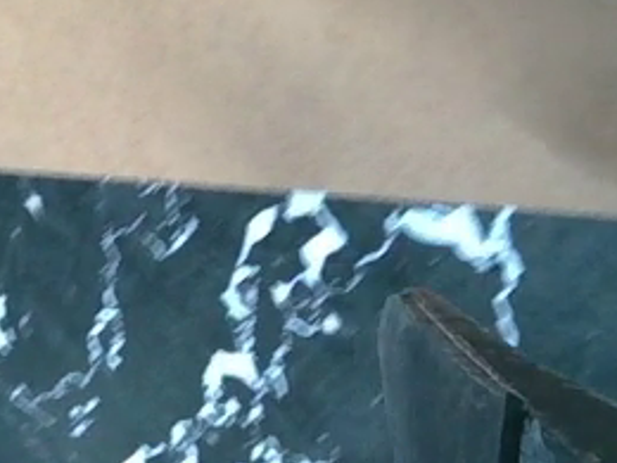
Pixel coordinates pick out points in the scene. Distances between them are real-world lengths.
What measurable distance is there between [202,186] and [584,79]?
0.097 metres

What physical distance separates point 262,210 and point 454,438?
4.64 inches

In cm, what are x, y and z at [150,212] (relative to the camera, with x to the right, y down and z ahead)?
(-4.0, -0.5, 25.2)

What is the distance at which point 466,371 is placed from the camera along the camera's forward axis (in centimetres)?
11.2

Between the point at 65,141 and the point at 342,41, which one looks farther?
the point at 65,141

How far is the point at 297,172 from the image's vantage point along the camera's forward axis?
21.5 cm

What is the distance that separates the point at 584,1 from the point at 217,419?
0.162m

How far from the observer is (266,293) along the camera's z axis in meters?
0.243

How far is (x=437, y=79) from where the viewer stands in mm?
184

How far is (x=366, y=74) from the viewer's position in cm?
19.2

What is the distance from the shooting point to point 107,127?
24.3 centimetres

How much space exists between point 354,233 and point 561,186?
0.049 meters

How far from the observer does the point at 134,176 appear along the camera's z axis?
248 millimetres

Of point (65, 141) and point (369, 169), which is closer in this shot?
point (369, 169)

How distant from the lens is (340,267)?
22.3 cm

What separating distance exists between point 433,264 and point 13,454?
0.754ft

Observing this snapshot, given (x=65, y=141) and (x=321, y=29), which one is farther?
(x=65, y=141)

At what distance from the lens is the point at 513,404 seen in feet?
0.324

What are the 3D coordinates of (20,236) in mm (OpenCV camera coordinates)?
(-85, 1, 294)

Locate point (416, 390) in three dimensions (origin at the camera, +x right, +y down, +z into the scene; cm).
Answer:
(1.3, 2.0, 13.3)

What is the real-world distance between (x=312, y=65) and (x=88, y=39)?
6.2cm
